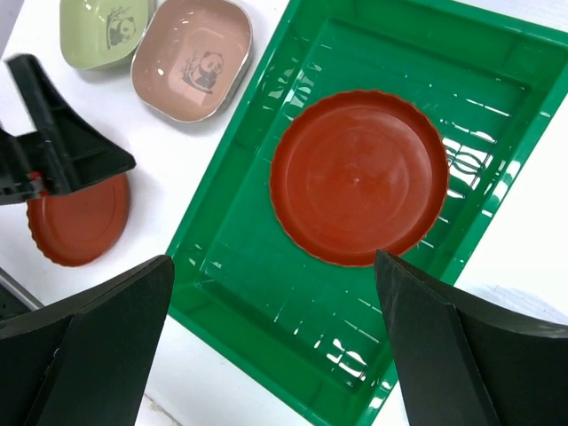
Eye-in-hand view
Of the red-brown plate and the pink-tan dish seen at [192, 72], the one farther from the camera is the pink-tan dish.
Of the pale green dish seen at [104, 35] and the bin, the one farther from the camera is the pale green dish.
The red-brown plate is roughly 172 mm across.
